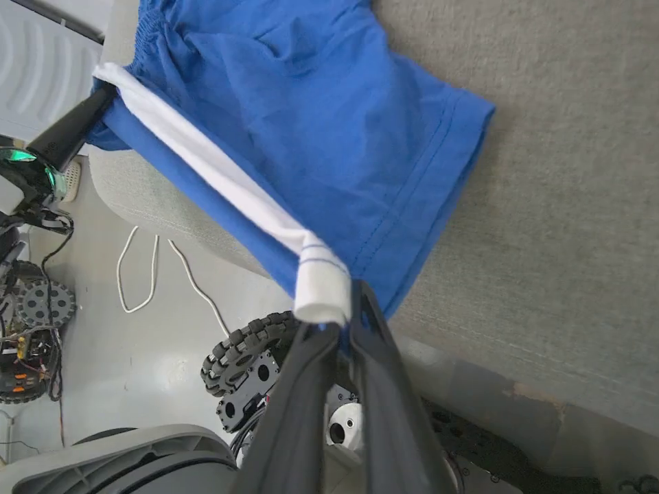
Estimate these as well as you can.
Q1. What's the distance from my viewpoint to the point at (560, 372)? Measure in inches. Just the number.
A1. 5.5

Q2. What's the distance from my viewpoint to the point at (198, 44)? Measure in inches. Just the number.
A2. 9.9

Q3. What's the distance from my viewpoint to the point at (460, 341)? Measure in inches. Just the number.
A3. 6.5

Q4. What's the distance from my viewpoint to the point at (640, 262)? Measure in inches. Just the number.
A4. 4.7

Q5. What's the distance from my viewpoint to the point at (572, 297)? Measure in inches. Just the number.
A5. 5.2

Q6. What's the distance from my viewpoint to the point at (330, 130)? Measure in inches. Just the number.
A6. 7.1

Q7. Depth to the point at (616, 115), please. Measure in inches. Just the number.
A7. 4.7

